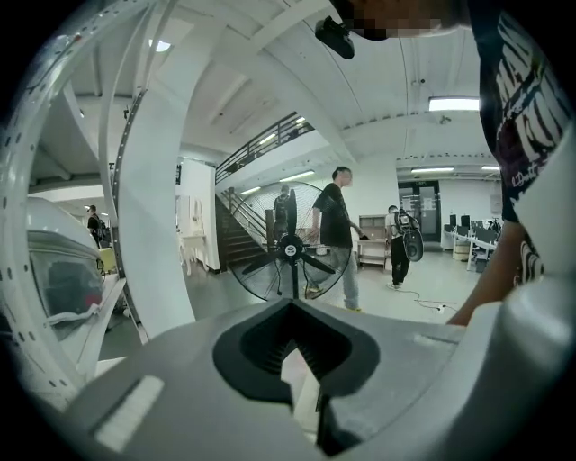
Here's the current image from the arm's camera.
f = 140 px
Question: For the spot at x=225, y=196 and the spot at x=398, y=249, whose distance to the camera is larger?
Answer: The spot at x=225, y=196.

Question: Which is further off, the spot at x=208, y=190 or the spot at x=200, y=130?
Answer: The spot at x=200, y=130.

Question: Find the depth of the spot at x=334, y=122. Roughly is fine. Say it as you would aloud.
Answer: One hundred seventy-seven centimetres.

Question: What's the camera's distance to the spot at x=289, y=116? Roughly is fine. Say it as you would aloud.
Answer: Two hundred seventy-seven centimetres.

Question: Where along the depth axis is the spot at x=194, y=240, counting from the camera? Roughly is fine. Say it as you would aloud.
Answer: Two hundred thirty-three centimetres.

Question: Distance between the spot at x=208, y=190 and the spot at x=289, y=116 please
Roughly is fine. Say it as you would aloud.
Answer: Two hundred sixty-two centimetres.

